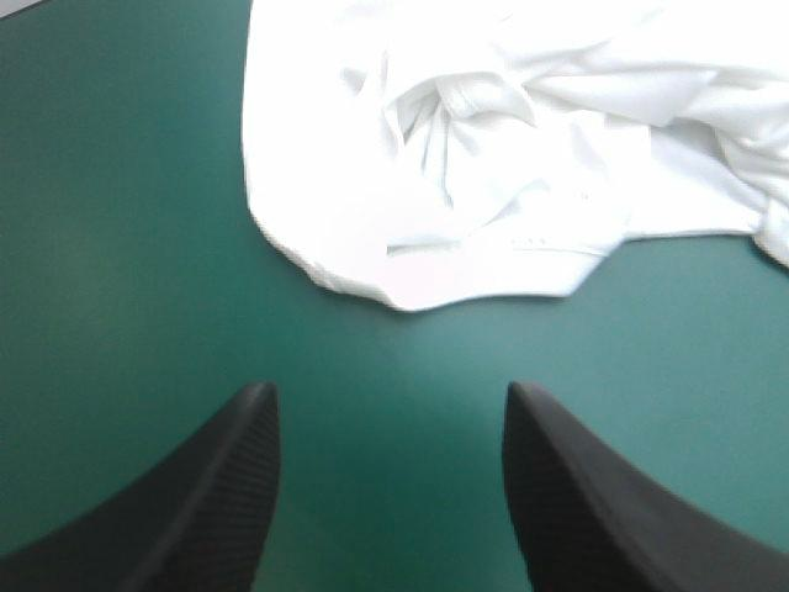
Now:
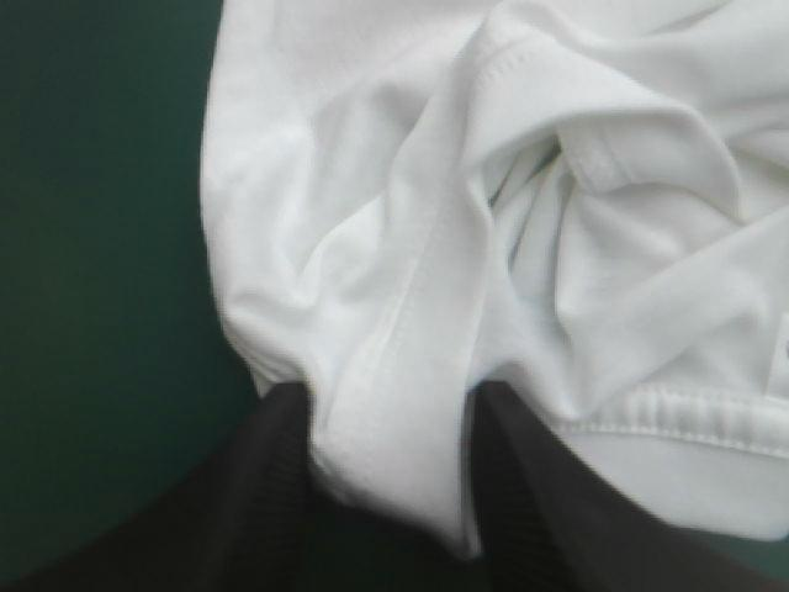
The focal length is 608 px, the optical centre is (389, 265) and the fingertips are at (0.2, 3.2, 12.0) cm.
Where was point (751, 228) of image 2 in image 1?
[543, 132]
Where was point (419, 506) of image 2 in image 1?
[370, 291]
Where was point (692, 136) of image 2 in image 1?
[501, 83]
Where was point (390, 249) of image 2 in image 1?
[350, 160]
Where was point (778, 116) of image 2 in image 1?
[547, 69]
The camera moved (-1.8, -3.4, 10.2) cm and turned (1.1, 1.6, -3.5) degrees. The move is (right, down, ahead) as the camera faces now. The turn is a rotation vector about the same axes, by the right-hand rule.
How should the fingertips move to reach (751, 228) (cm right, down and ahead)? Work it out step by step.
Same point in image 1: (543, 132)
Lens distortion: small
Corrected for the turn = (543, 132) rotated by (-1.1, -1.6, 3.5) degrees = (532, 154)
Parallax in x = 532 - 751 = -219 px
Pixels from centre = 532 - 389 = 143 px
Depth = (focal length * move right - pixels from centre * move ahead) / parallax = (608 * (-1.8) - 143 * 10.2) / (-219) = (-1094.4 - 1458.6) / (-219) = -2553 / (-219) = 11.7 cm
Right of the camera = (x - centre x) * depth / focal length = (751 - 389) * 11.7 / 608 = 7.0 cm
Down from the camera = (y - centre y) * depth / focal length = (228 - 265) * 11.7 / 608 = -0.7 cm
From the fingertips = (right, down, depth) - fingertips = (7.0, -0.7, 11.7) - (0.2, 3.2, 12.0) = (6.8, -3.9, -0.3) cm
Is that point where the fingertips would close? no
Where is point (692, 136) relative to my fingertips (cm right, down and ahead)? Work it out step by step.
Same point in image 1: (501, 83)
Lens distortion: small
Corrected for the turn = (501, 83) rotated by (-1.1, -1.6, 3.5) degrees = (493, 103)
Parallax in x = 493 - 692 = -199 px
Pixels from centre = 493 - 389 = 104 px
Depth = (focal length * move right - pixels from centre * move ahead) / parallax = (608 * (-1.8) - 104 * 10.2) / (-199) = (-1094.4 - 1060.8) / (-199) = -2155.2 / (-199) = 10.8 cm
Right of the camera = (x - centre x) * depth / focal length = (692 - 389) * 10.8 / 608 = 5.4 cm
Down from the camera = (y - centre y) * depth / focal length = (136 - 265) * 10.8 / 608 = -2.3 cm
From the fingertips = (right, down, depth) - fingertips = (5.4, -2.3, 10.8) - (0.2, 3.2, 12.0) = (5.2, -5.5, -1.2) cm
Is that point where the fingertips would close? no
